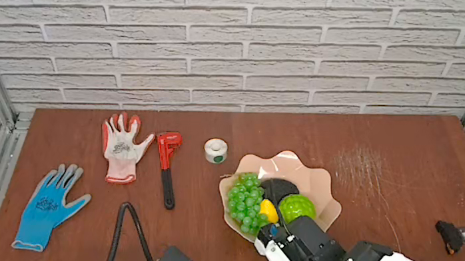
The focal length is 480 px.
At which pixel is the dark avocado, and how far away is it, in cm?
(276, 189), 103.1 cm
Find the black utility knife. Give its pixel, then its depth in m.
(453, 237), 1.015 m
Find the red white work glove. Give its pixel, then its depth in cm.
(123, 148), 116.1 cm
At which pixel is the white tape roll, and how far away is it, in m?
(216, 150), 1.149 m
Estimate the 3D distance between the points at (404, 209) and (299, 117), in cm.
35.7
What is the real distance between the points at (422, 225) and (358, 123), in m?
0.327
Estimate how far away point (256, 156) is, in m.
1.084
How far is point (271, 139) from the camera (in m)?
1.208
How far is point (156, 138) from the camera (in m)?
1.178
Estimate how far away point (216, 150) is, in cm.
114.9
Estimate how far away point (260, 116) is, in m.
1.269
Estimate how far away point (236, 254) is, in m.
0.998
